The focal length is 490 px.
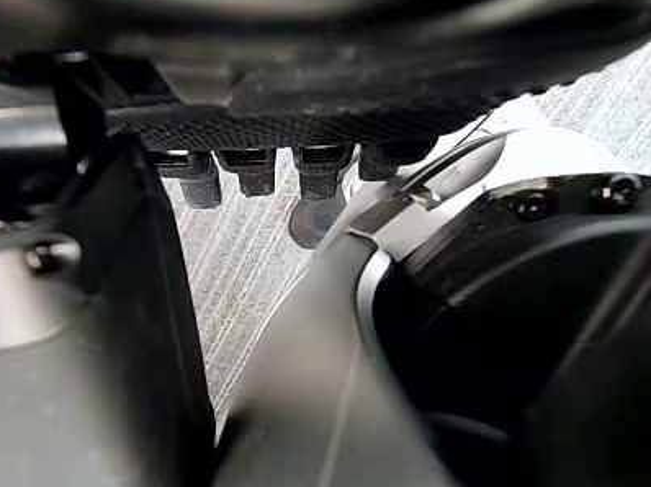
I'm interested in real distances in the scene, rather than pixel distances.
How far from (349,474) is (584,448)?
0.125 feet

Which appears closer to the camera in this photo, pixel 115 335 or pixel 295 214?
pixel 115 335

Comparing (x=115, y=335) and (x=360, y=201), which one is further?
(x=360, y=201)

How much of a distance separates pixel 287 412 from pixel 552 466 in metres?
0.036

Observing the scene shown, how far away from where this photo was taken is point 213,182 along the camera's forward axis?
0.122 metres

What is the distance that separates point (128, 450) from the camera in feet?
0.168

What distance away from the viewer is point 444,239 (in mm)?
144

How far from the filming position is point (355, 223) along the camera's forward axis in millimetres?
182

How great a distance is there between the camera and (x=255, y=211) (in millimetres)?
667

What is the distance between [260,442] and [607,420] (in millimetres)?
50

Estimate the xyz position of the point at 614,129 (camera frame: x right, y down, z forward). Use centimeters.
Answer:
(33.4, -12.9, 62.5)

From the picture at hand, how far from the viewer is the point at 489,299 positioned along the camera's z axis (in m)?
0.086

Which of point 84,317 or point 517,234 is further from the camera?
point 517,234

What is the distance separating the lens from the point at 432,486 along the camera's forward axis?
0.053m

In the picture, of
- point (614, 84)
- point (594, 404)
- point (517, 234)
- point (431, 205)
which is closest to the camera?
point (594, 404)

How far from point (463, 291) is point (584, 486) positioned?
0.034 m

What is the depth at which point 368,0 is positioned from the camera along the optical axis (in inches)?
1.91

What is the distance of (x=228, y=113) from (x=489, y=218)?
0.316 ft

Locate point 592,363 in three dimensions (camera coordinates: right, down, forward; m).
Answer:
(0.030, 0.014, 0.058)

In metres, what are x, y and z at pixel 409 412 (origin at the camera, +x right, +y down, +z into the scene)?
(0.011, 0.022, 0.064)

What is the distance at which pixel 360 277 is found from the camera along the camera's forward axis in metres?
0.096

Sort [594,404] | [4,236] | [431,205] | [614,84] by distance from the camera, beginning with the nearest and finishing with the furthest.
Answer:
[4,236] < [594,404] < [431,205] < [614,84]

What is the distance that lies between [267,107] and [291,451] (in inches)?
1.77
